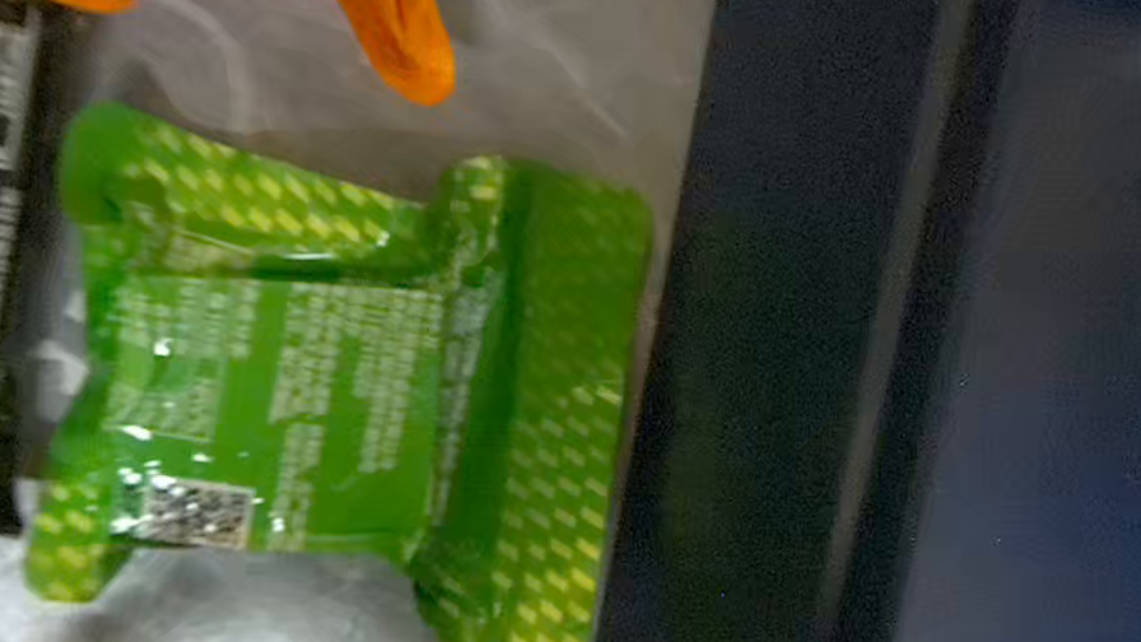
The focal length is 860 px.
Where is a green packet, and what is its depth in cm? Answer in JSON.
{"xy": [357, 357], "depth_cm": 11.5}
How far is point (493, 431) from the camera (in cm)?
12.2
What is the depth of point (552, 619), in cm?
12.6
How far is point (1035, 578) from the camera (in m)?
0.155
